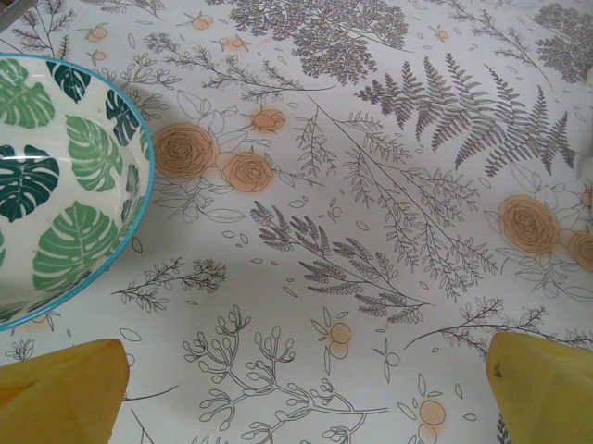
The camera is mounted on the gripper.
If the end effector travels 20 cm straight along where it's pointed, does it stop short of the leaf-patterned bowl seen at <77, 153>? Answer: No
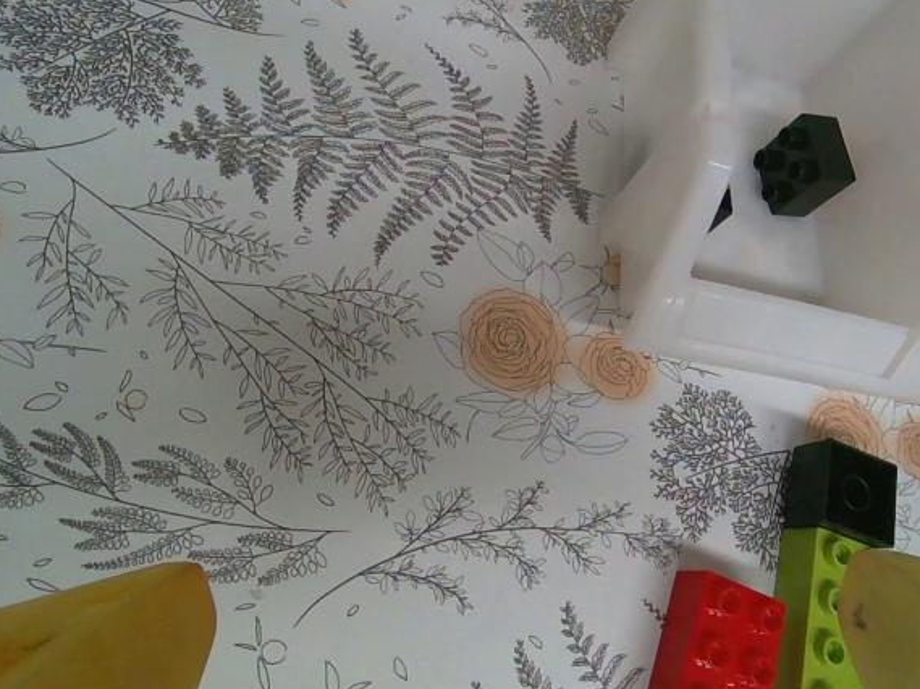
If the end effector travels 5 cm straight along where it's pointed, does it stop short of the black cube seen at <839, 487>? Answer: Yes
